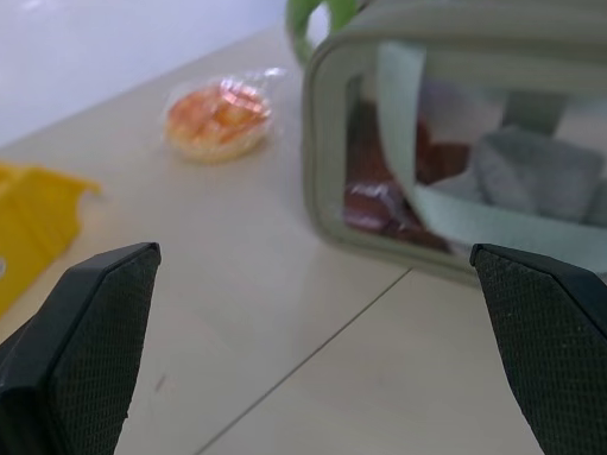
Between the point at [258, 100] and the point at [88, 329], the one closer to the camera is the point at [88, 329].
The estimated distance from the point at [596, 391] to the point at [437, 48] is 0.209 meters.
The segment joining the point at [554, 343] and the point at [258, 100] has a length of 0.431 meters.
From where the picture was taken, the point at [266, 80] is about 0.560 meters away.
